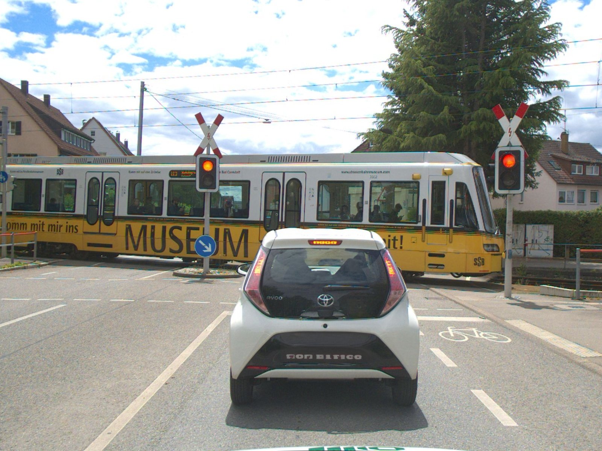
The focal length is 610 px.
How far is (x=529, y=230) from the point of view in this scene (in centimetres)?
2606

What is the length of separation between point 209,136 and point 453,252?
7.57 m

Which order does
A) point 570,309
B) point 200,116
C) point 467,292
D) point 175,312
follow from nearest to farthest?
point 175,312 < point 570,309 < point 467,292 < point 200,116

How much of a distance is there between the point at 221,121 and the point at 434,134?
13462mm

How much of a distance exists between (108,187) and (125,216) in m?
1.28

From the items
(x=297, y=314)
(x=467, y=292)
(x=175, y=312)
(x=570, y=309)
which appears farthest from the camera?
(x=467, y=292)

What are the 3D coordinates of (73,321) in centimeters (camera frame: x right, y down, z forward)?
(-346, 139, 938)

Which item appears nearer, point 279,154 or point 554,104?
point 279,154

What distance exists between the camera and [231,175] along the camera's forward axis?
65.6ft

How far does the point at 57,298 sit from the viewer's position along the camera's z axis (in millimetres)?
12230

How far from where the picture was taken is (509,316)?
1034cm

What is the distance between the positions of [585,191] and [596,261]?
3822 cm

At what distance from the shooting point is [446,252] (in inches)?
673

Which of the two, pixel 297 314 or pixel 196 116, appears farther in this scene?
pixel 196 116

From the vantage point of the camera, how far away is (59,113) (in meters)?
69.7

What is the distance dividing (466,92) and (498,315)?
19.1 metres

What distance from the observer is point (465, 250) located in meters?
17.0

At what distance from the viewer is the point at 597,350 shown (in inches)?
292

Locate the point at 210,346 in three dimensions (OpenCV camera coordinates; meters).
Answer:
(-1.12, 1.43, 7.57)

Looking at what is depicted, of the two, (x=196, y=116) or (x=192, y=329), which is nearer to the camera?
(x=192, y=329)

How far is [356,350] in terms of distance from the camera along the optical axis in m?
5.12

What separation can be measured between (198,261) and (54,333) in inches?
481

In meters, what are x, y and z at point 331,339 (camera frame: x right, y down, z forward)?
(0.25, 0.88, 4.95)
